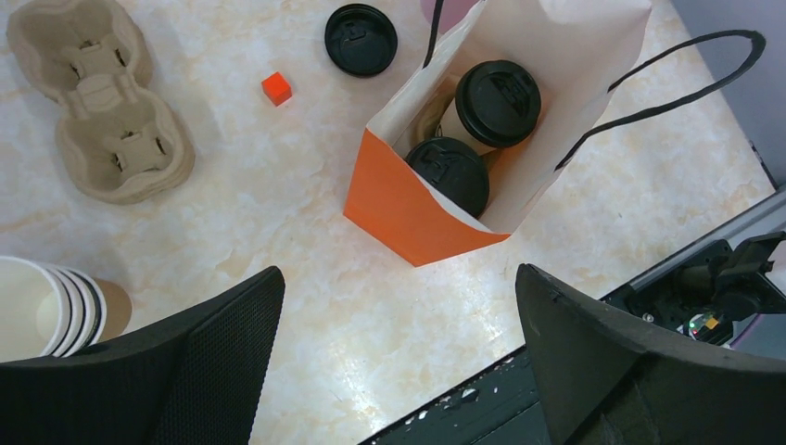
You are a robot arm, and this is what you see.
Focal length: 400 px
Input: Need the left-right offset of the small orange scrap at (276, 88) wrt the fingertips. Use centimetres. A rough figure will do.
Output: left: 15 centimetres
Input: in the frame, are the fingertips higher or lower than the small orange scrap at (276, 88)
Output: lower
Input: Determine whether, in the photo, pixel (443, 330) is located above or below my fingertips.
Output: below
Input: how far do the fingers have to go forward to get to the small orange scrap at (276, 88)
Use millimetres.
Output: 344 millimetres
